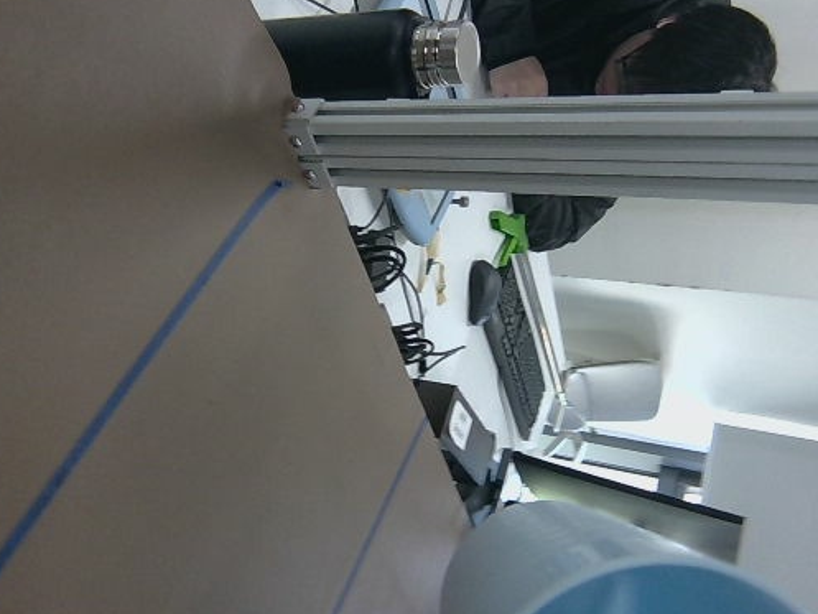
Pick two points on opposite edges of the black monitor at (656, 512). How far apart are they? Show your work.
Physical span ~ 31.9 cm
Edge pixels: (514, 465), (739, 540)
Span in the image = sqrt((739 - 514)**2 + (540 - 465)**2) = 237 px
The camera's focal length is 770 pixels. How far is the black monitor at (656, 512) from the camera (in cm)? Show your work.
Distance from the camera = focal length * physical span / span in the image = 770 * 31.9 / 237 = 103.6 cm
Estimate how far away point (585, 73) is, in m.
1.285
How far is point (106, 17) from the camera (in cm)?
42.8
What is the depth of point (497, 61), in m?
1.164
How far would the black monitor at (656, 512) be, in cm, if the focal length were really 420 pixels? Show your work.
Distance from the camera = focal length * physical span / span in the image = 420 * 31.9 / 237 = 56.5 cm
